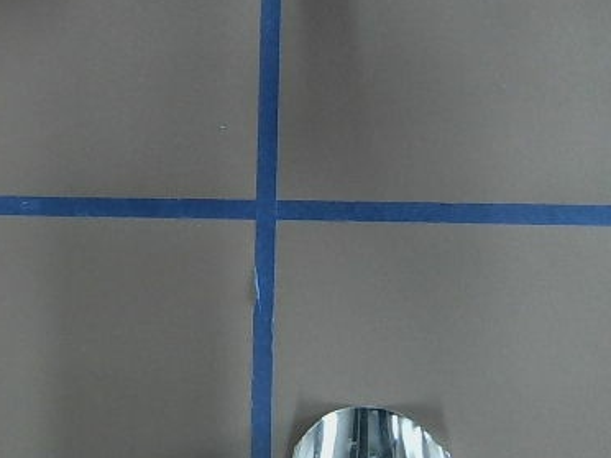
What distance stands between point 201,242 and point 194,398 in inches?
3.04

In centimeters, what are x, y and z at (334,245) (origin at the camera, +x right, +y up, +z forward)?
(1.4, -0.8, 38.1)

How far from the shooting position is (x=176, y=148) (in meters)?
0.381

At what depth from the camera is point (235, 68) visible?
0.380m

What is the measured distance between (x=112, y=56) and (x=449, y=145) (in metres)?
0.177

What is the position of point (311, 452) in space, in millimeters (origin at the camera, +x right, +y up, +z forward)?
(2, -105, 369)

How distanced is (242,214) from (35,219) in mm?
107

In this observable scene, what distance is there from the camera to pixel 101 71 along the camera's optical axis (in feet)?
1.249

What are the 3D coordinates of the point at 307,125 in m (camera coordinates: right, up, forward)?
(0.001, 0.052, 0.381)

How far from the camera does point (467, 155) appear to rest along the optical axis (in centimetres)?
38.0

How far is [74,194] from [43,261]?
38mm

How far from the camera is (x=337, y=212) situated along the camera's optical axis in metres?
0.381

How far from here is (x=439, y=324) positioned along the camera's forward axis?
381 mm

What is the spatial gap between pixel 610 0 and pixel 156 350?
0.284m

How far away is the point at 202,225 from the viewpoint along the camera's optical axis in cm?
38.1

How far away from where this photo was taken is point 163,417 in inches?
15.01

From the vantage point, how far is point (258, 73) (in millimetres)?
380

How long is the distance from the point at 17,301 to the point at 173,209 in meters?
0.093
